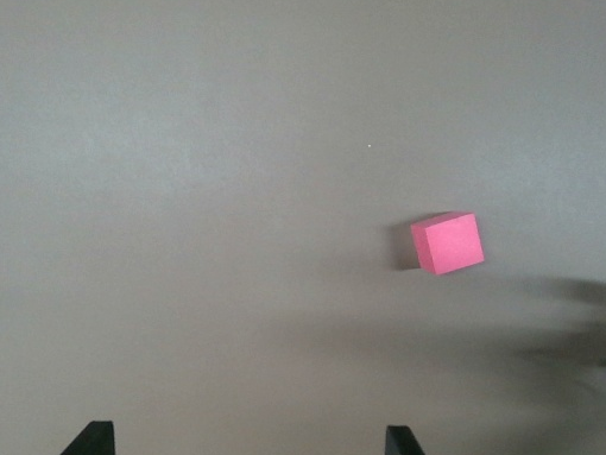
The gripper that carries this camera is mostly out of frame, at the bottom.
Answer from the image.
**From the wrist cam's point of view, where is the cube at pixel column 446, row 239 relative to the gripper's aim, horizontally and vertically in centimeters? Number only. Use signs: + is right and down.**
+20.4, -7.3

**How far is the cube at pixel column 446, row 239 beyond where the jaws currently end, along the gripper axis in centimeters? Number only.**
38.1

